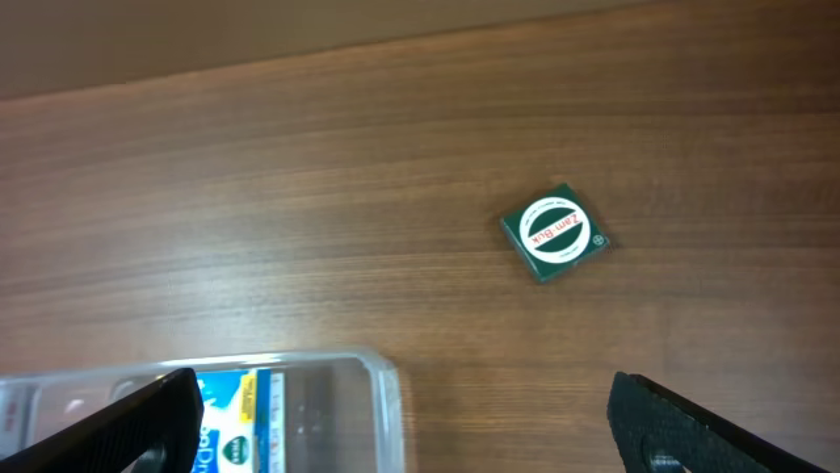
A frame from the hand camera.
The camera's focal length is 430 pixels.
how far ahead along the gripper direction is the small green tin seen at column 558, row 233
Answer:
about 25.4 centimeters
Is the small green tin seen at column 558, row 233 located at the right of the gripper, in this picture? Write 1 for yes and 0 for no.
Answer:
1
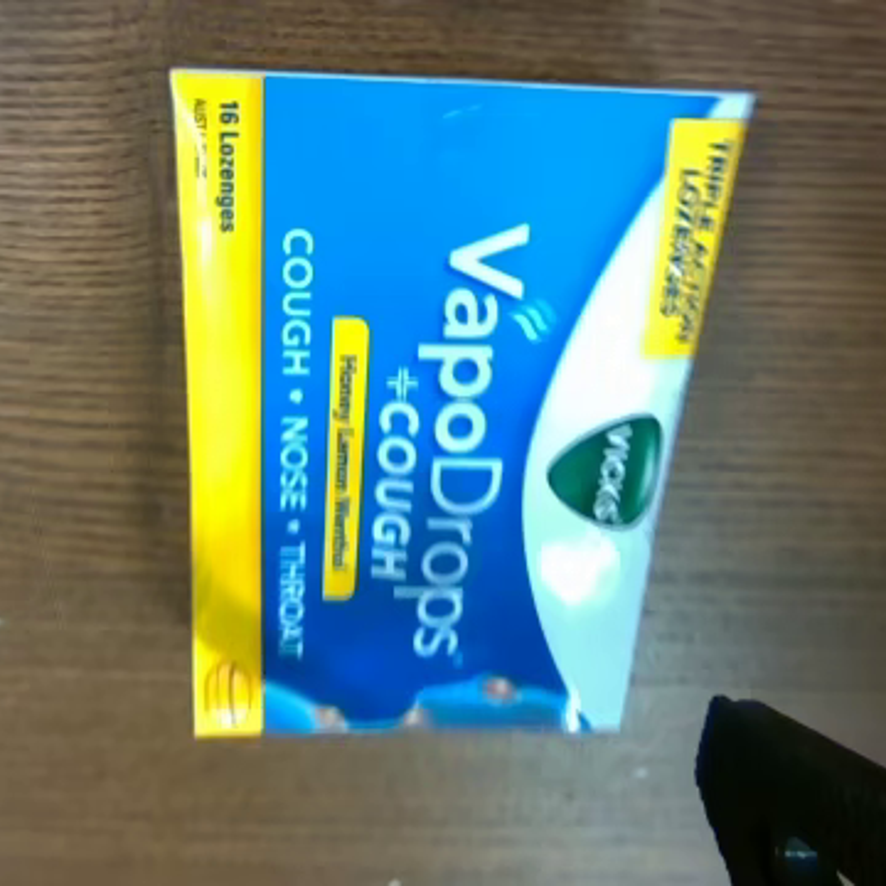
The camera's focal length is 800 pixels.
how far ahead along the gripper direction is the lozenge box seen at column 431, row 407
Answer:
about 4.2 centimeters
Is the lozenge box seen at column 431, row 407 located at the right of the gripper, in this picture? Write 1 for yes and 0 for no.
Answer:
1
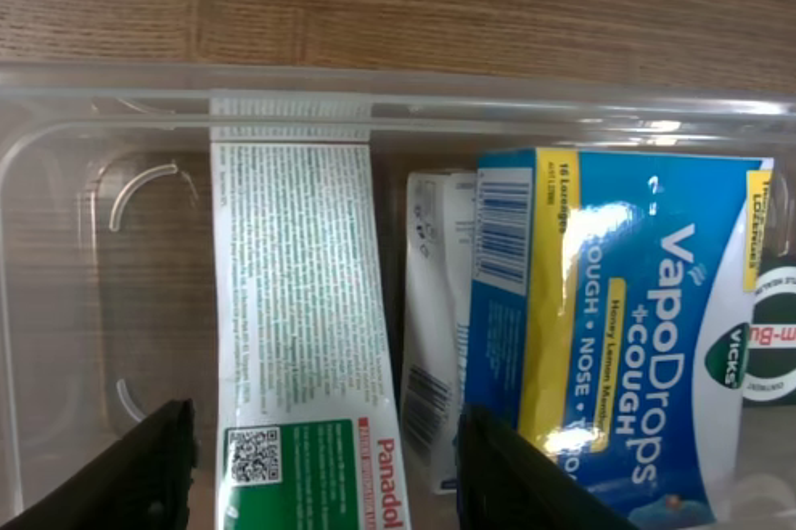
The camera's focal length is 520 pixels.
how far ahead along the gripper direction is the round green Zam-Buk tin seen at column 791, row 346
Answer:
about 9.8 centimeters
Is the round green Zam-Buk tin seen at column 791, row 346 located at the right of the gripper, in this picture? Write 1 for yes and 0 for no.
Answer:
1
